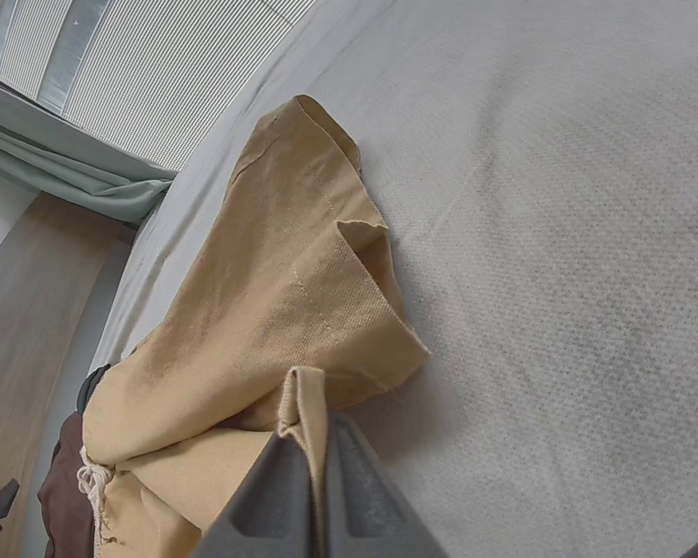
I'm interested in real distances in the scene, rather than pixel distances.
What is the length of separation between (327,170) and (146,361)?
0.723 feet

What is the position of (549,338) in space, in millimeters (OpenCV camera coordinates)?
(60, 19, 89)

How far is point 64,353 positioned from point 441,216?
118.0cm

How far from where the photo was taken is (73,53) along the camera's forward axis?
68.4 cm

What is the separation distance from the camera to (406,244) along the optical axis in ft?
0.47

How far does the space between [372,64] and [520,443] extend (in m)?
0.29

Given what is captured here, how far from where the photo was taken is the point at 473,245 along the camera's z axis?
0.12 m

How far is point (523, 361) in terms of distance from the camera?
92mm

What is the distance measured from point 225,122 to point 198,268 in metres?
0.71

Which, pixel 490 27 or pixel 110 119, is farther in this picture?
pixel 110 119

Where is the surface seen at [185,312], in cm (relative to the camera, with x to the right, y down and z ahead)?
(-12.2, 2.7, 22.4)

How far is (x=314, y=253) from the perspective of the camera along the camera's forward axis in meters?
0.11

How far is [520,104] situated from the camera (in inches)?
4.82

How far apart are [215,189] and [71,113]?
1.01 metres

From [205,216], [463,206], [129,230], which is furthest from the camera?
[129,230]

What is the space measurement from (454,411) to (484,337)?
0.085 feet

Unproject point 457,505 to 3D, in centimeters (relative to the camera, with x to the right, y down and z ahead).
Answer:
(3.5, 7.1, 8.9)

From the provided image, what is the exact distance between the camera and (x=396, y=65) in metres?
0.22

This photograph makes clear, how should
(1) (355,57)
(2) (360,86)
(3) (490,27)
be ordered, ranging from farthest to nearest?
1. (1) (355,57)
2. (2) (360,86)
3. (3) (490,27)

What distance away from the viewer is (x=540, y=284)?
0.10 m

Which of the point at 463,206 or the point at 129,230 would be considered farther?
the point at 129,230

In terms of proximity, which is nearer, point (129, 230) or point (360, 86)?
point (360, 86)

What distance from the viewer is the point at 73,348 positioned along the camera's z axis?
0.82 metres
